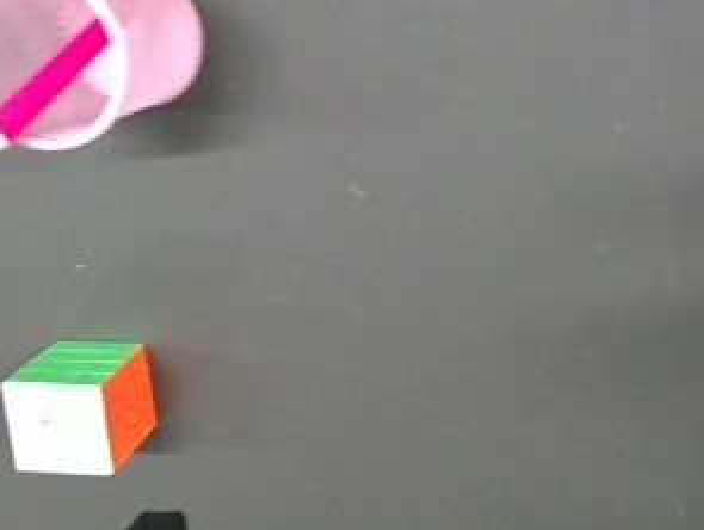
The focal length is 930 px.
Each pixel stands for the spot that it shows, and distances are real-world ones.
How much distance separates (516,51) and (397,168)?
0.10m

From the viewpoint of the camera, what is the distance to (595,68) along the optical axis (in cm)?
49.5

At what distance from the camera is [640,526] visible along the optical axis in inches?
22.90

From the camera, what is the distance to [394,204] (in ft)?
1.81

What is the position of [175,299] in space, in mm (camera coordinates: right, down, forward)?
(-108, 21, 609)

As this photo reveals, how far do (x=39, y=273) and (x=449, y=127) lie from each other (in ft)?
0.92

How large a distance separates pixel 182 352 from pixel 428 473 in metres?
0.17

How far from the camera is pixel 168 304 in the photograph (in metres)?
0.61

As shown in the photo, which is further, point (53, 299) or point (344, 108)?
point (53, 299)

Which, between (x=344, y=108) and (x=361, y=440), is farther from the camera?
(x=361, y=440)

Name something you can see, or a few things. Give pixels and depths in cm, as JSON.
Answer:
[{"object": "puzzle cube", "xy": [79, 409], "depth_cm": 58.1}]

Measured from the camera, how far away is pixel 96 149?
1.929 feet

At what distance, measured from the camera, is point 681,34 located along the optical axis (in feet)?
1.56

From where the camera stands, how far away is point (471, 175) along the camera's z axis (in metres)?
0.53

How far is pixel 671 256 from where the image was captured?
1.702 feet

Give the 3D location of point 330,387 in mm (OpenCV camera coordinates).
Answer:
(-12, 77, 603)

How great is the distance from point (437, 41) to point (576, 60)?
0.08m

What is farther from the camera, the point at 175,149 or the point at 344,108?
the point at 175,149
